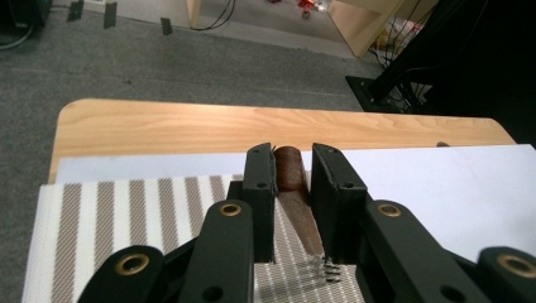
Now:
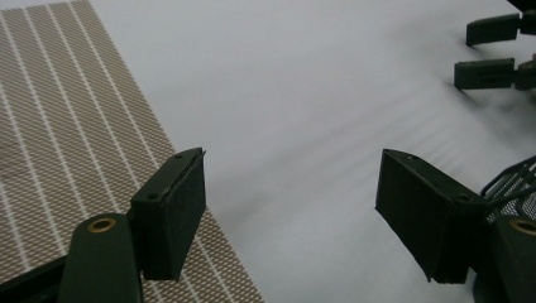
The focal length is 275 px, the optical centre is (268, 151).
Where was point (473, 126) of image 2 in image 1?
out of view
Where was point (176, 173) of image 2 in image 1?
on the gripper
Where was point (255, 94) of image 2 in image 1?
hidden
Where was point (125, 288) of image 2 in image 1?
on the gripper
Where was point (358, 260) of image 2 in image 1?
out of view
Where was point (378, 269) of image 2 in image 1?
out of view
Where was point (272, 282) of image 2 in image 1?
out of view
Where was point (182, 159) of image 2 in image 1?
on the gripper
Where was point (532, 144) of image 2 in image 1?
out of view
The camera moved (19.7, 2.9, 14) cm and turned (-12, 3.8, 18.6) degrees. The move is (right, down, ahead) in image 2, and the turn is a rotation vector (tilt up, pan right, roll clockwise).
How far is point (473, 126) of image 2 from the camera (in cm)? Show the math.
In image 1: out of view, so can't triangulate
Estimated depth: about 22.9 cm
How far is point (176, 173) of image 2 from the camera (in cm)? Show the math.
In image 1: it moves with the camera, so can't triangulate
Estimated depth: about 8.2 cm
